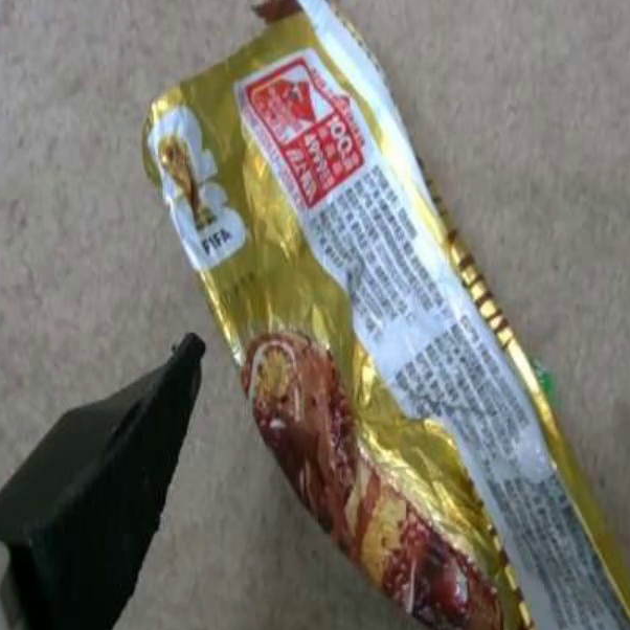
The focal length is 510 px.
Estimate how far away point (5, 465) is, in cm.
15.5
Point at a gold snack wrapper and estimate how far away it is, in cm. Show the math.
Position in the image: (403, 414)
Edge pixels: (274, 453), (510, 331)
Span in the image = √((510 - 274)² + (453 - 331)²) = 266 px
Actual span ≈ 7.3 cm
Distance = focal length × actual span / span in the image = 510 × 7.3 / 266 = 14.0 cm
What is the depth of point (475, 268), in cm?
15.5
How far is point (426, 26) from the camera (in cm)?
17.5
